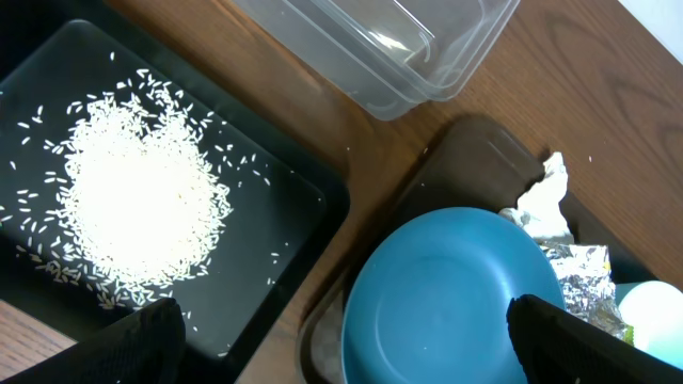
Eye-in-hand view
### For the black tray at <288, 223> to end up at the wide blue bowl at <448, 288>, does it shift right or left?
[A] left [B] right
B

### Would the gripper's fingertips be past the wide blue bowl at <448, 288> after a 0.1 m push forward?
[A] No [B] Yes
A

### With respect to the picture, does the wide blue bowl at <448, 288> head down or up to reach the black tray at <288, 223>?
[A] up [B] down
A

